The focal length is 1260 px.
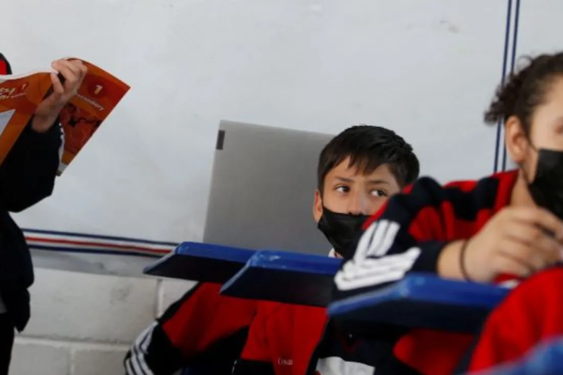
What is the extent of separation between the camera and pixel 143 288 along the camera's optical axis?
326 cm

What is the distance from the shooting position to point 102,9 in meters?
3.17

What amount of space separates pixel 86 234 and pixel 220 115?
0.46m

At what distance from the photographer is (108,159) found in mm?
3191

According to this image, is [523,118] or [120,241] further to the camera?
[120,241]

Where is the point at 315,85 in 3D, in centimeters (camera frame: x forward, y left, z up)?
(324, -9, 26)

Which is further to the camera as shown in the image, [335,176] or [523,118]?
[335,176]

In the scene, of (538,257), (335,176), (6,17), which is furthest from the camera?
(6,17)

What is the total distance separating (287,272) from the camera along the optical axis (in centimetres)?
165

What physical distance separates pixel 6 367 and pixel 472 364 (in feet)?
5.22

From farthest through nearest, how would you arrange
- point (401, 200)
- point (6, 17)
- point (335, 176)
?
point (6, 17), point (335, 176), point (401, 200)

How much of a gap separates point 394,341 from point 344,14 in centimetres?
166

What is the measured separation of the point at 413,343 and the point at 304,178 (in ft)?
4.44

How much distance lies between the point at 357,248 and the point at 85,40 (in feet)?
5.63

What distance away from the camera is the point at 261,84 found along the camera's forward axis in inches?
127

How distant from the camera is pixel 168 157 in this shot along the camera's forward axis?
10.5ft

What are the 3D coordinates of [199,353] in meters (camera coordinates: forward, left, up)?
(2.85, 0.18, -0.37)

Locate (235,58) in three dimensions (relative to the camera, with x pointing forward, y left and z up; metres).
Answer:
(3.22, 0.12, 0.33)

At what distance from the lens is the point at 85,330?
128 inches

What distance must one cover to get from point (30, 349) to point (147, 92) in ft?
2.41

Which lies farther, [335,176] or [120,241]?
[120,241]

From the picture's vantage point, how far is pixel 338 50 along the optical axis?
128 inches

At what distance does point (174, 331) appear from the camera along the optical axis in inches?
112
